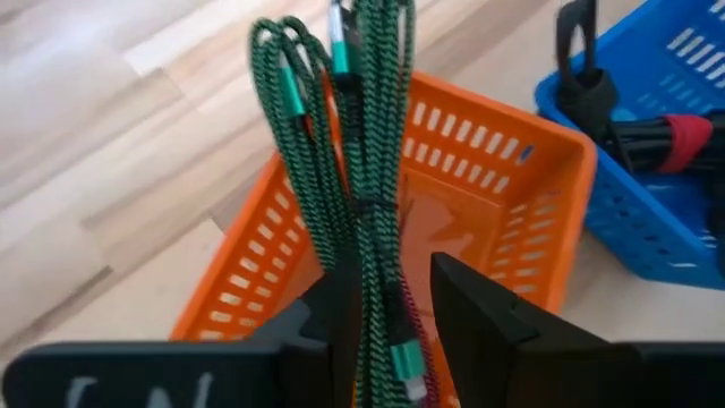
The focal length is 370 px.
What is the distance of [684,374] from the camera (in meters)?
0.035

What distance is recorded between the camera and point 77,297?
0.567 feet

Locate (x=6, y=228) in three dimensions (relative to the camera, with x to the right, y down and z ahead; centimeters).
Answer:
(-17.9, 1.0, 18.1)

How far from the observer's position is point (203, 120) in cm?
20.6

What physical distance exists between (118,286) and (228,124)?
9.9 centimetres

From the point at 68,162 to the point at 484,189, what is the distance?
220mm

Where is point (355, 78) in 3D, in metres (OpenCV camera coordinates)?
(-0.003, -0.042, 0.119)

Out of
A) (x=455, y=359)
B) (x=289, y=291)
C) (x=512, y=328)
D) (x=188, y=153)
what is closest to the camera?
(x=512, y=328)

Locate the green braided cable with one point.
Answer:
(363, 160)

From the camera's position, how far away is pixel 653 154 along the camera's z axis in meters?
0.178

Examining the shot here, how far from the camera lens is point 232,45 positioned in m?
0.222

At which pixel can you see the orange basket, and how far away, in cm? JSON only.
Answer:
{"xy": [499, 183], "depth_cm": 18.1}

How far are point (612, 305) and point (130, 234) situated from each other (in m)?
0.245

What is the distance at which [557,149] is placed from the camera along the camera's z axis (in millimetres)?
147

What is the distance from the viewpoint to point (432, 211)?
7.52 inches

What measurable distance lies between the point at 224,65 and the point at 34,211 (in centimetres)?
12.6

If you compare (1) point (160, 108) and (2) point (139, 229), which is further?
(1) point (160, 108)

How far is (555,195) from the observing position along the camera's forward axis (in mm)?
146

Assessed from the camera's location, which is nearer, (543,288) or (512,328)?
(512,328)
